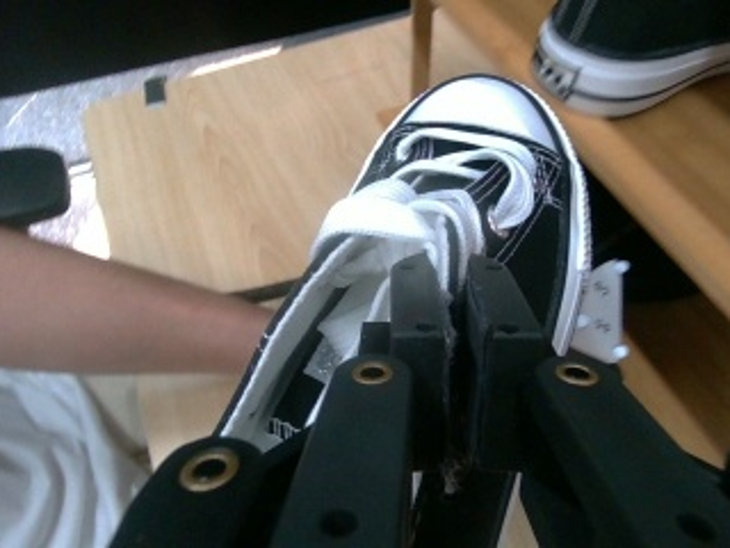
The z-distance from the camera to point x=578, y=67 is 23.0 cm.
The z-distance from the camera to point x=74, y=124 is 152.0 cm.
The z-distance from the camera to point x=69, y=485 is 38.0 cm.
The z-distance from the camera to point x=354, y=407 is 6.5 cm.
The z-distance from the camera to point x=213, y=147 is 52.6 cm.
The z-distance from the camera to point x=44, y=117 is 154.7 cm.
